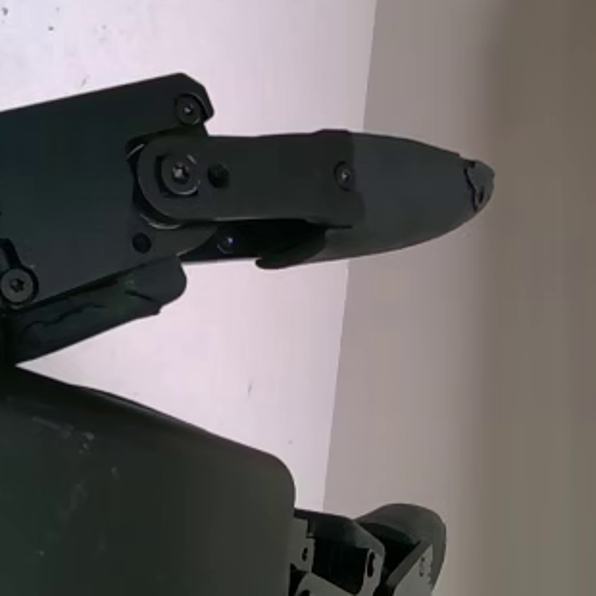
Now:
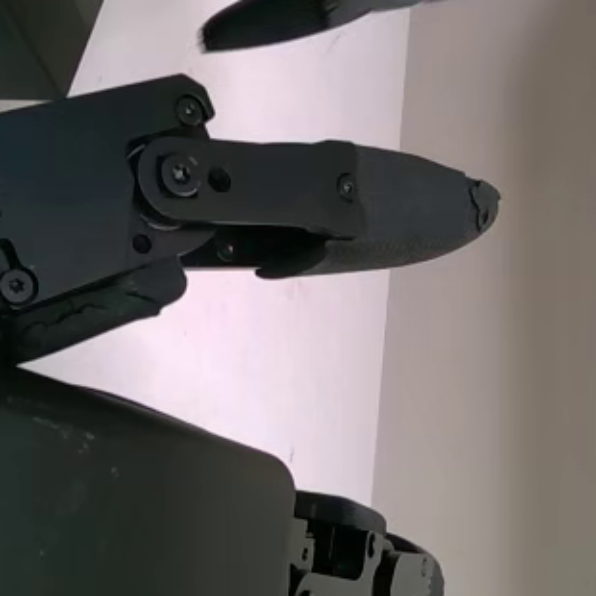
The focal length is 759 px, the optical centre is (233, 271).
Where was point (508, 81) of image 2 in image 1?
[478, 36]
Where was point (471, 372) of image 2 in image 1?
[434, 319]
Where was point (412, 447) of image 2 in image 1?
[375, 391]
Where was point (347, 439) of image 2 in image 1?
[310, 381]
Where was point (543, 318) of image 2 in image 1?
[504, 267]
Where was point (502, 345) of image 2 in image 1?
[464, 293]
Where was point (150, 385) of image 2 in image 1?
hidden
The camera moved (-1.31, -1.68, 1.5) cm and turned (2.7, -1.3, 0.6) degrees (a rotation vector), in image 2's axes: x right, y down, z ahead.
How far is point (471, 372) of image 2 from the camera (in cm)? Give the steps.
Match in image 1: (434, 319)
Lens distortion: small
With the camera's turn undone = (434, 319) rotated by (-2.7, 1.3, -0.6) degrees = (454, 353)
Shift in y = 353 - 372 = -19 px
Pixels from centre = 353 - 271 = 82 px
Depth = (focal length * move down - pixels from centre * move ahead) / shift = (759 * (-1.68) - 82 * 1.5) / (-19) = (-1275.12 - 123) / (-19) = -1398.12 / (-19) = 73.6 cm
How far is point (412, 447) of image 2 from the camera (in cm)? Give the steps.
Match in image 1: (375, 391)
Lens distortion: small
With the camera's turn undone = (375, 391) rotated by (-2.7, 1.3, -0.6) degrees = (396, 427)
Shift in y = 427 - 447 = -20 px
Pixels from centre = 427 - 271 = 156 px
Depth = (focal length * move down - pixels from centre * move ahead) / shift = (759 * (-1.68) - 156 * 1.5) / (-20) = (-1275.12 - 234) / (-20) = -1509.12 / (-20) = 75.5 cm
